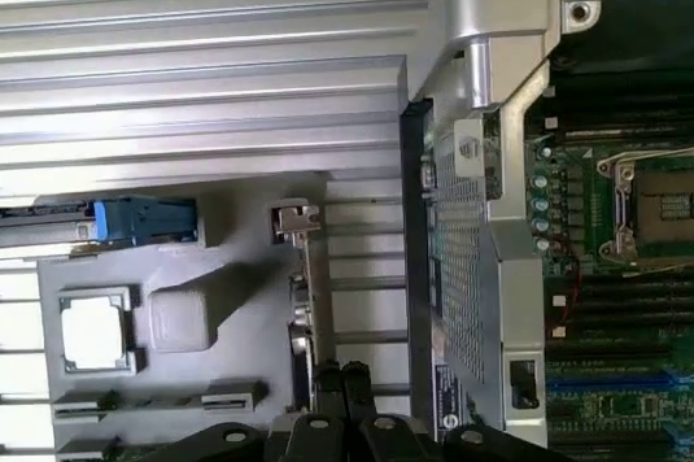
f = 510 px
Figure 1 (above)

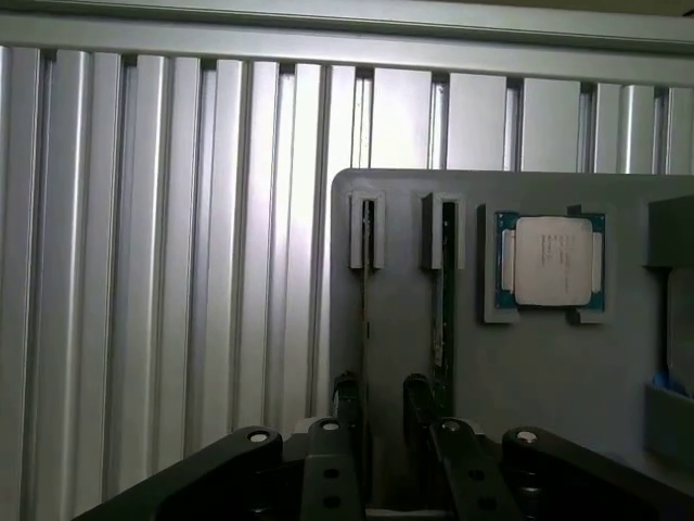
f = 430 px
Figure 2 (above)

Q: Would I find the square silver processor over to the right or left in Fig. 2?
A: Right
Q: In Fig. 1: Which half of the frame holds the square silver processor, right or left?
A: Left
